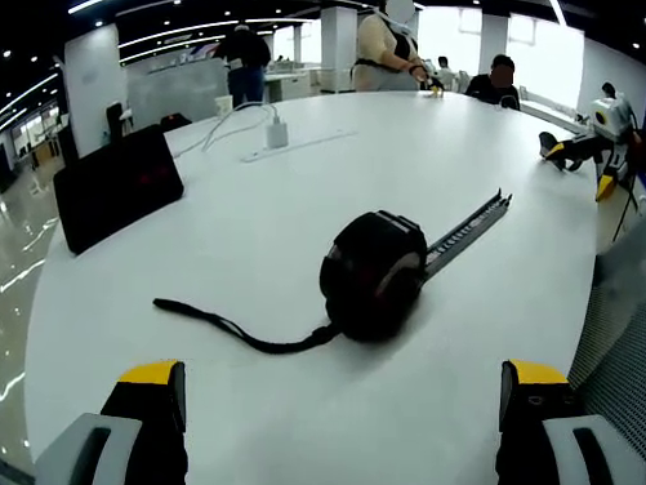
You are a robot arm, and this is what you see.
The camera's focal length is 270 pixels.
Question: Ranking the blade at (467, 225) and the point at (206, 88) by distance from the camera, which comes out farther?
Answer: point at (206, 88)

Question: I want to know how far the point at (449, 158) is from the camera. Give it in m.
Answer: 0.526

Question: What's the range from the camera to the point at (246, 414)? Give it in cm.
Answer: 16.2

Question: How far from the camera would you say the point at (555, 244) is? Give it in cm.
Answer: 28.3

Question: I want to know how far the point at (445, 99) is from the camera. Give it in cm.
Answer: 129.8

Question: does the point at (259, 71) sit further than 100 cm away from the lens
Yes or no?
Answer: Yes.

